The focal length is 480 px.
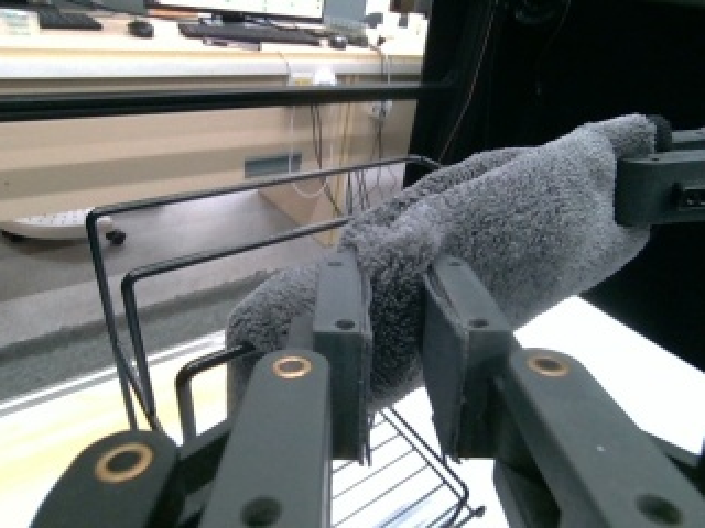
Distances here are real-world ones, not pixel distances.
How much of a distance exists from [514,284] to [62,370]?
1352 millimetres

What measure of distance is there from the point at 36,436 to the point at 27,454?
0.058 ft

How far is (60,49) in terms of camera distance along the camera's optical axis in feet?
3.442

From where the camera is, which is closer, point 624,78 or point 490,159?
point 490,159

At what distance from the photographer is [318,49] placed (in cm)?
149.2

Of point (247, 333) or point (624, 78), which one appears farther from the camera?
point (624, 78)

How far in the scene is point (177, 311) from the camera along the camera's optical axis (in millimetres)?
1468

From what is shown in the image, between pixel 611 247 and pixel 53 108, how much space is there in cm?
94.1

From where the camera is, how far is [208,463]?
2.54 inches

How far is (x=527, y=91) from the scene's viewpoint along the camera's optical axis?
149.8 centimetres

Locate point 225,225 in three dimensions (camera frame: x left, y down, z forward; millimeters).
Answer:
(517, -157, 1930)

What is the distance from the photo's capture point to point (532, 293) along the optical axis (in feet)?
0.482

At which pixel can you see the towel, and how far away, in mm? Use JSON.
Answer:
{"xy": [499, 232], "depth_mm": 125}

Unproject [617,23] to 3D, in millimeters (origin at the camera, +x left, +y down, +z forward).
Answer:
(-679, -618, 1232)

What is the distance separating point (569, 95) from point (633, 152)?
1430 mm

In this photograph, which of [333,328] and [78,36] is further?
[78,36]

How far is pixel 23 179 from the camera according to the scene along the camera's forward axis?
1.152 m

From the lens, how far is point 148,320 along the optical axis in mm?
1413
